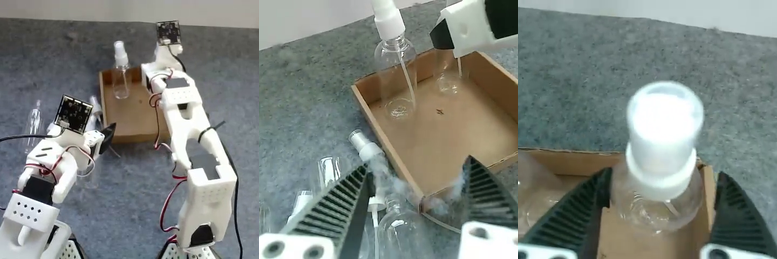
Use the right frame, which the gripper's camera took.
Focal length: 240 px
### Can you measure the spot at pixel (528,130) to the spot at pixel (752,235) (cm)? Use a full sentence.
The distance separating the spot at pixel (528,130) and the spot at pixel (752,235) is roughly 19.5 centimeters.

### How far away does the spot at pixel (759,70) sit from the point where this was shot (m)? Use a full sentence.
From the viewpoint of this photo, the spot at pixel (759,70) is 0.240 meters away.

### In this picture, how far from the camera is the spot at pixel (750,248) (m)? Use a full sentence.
The distance between the lens and the spot at pixel (750,248) is 0.078 meters.

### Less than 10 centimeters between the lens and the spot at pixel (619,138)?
Nope

